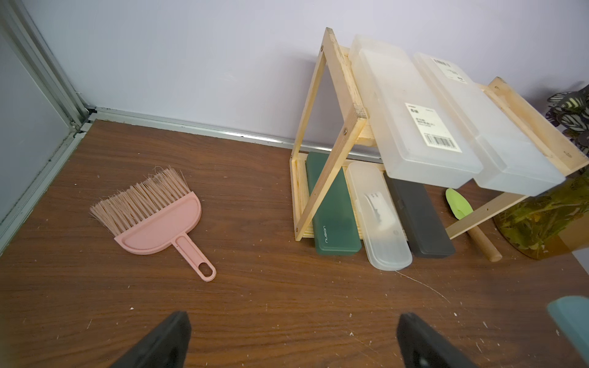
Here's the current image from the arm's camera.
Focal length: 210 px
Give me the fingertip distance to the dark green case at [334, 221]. 25.5cm
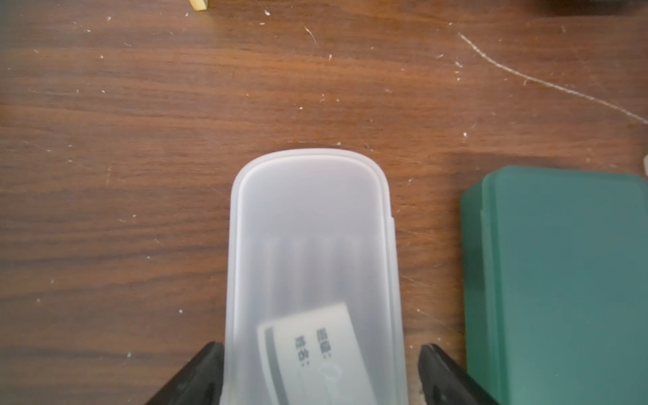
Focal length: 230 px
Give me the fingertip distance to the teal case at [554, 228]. 11.0cm
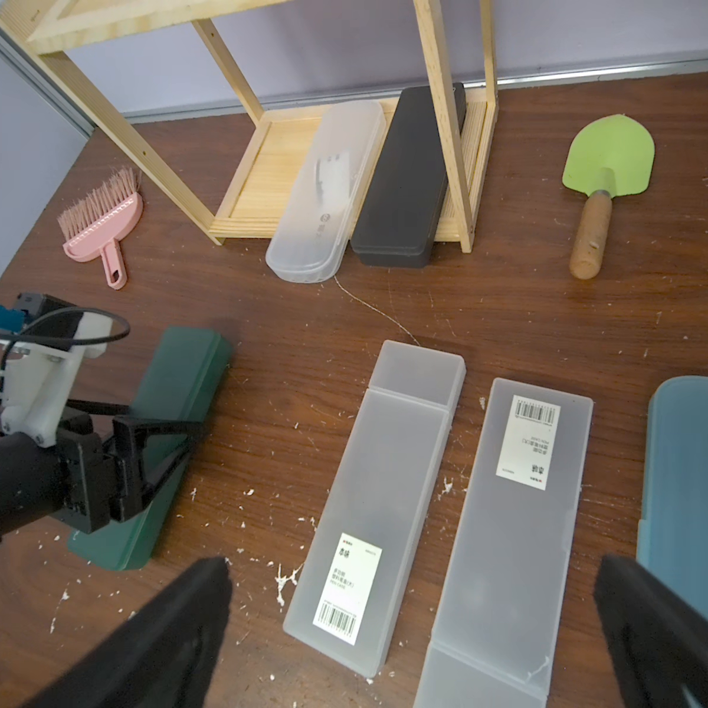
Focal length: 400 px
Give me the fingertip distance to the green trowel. 40.4cm
